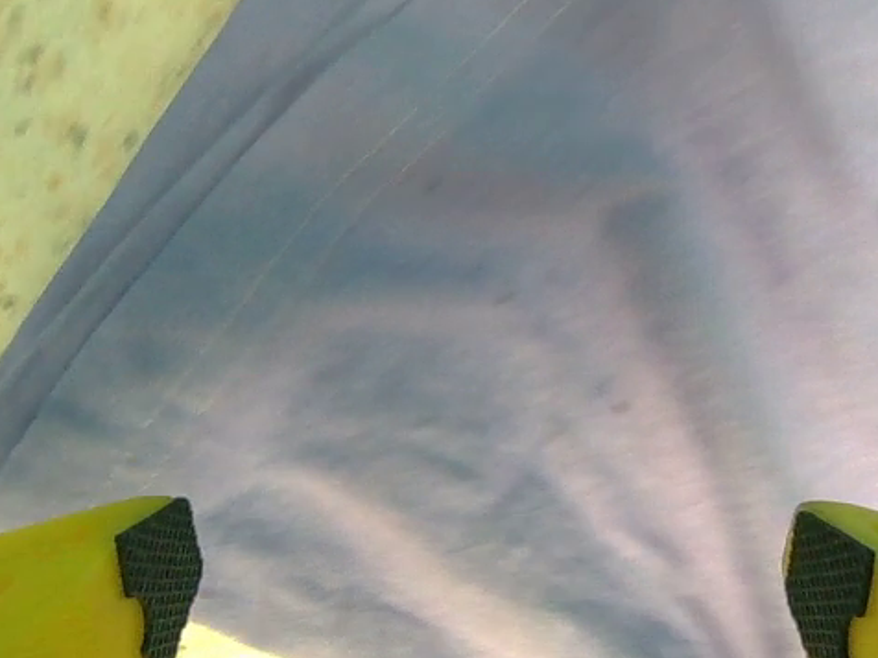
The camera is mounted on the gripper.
how far r the fingers from the fabric at <587, 201>

approx. 3.0 inches

